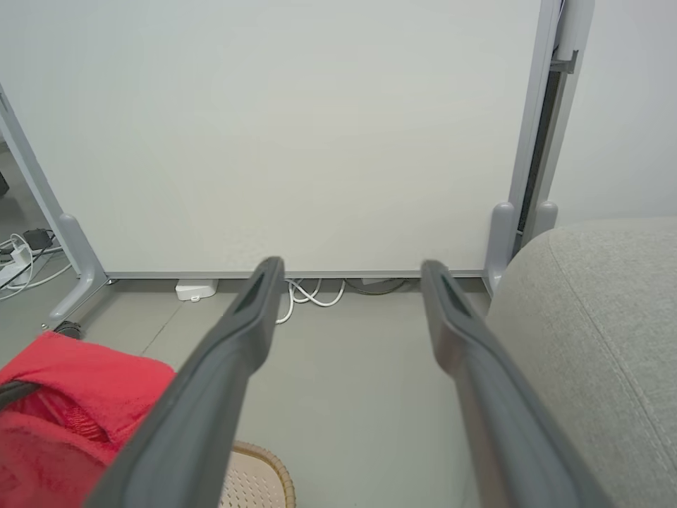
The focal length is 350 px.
Quick one: depth of the spot at column 29, row 365 (cm)? Answer: 24.6
Estimate depth: the spot at column 133, row 470. Use cm. Answer: 5.2
Estimate the distance from the camera to the spot at column 309, row 121. Use cm. Answer: 60.6
Please determine how far apart the spot at column 29, row 365 and the spot at column 513, row 214 are. Use cm. Answer: 70.3
Which is the closer of the two, the spot at column 266, row 33 or the spot at column 364, row 366? Answer: spot at column 266, row 33
What depth does the camera see the spot at column 513, row 214 at (cm)? Answer: 64.7
Tell me how far into the scene the spot at column 343, row 94 sits, measured from the camera. Use cm. Answer: 57.4
